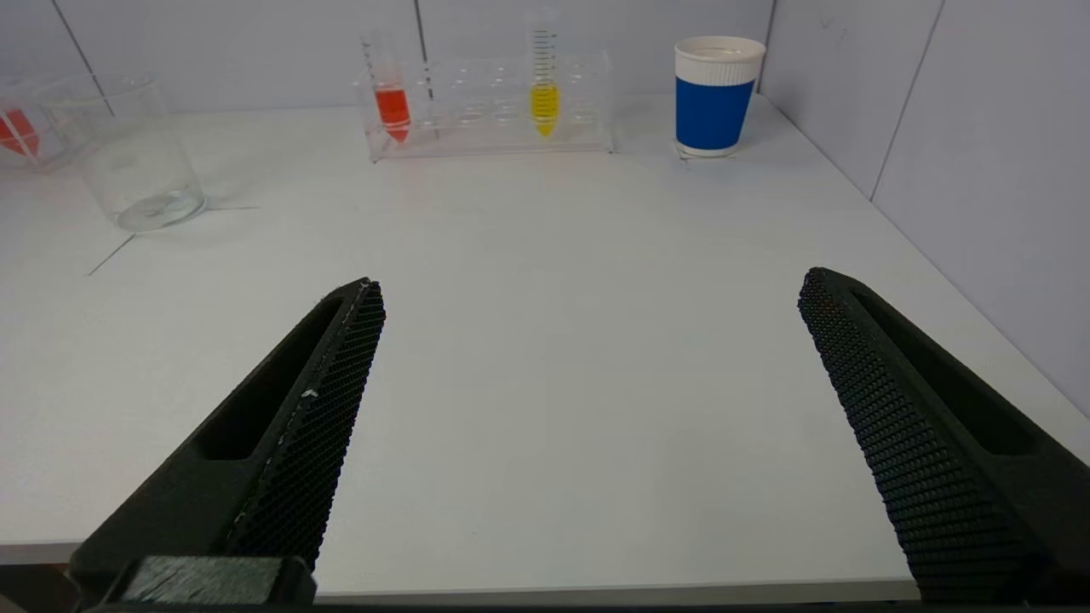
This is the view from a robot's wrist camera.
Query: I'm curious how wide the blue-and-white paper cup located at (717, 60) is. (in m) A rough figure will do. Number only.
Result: 0.06
